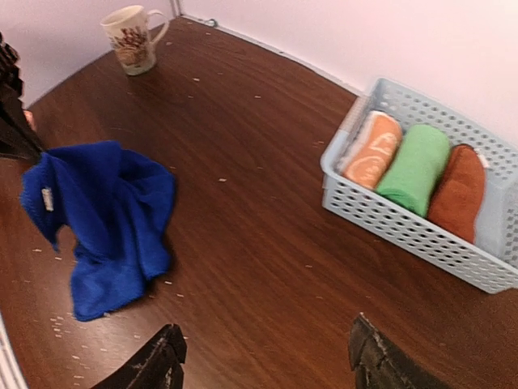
1. In the image, does the pale blue basket at (477,265) appear up or down from the green towel at (419,162)?
Down
2. To get to the pale blue basket at (477,265), what vertical direction in the photo does the blue towel at (112,194) need to move in?
Down
3. gripper right or left of the pale blue basket at (477,265)?
Left
4. Does the distance from the fingertips to the white tag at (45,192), in a straight line, come to more than 6 inches? True or false?
True
5. right or left: where does the blue towel at (112,194) have to go to get to the green towel at (419,162)?
Right
6. If the gripper moves 12 inches forward, will its fingertips undershoot the green towel at (419,162)? True or false?
False
